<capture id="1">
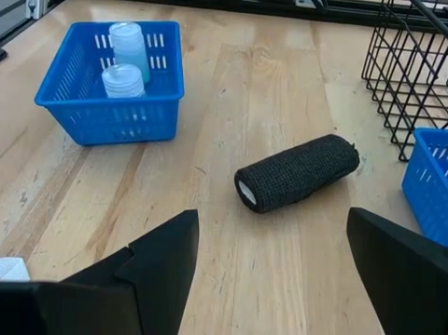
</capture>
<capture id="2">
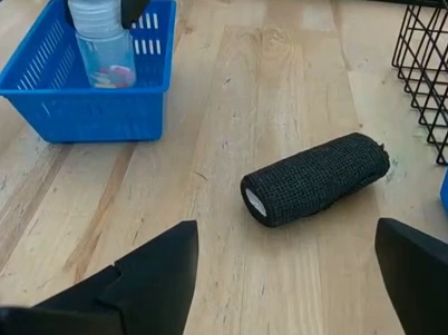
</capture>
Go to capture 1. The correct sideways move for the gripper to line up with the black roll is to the right.
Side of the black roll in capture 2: right.
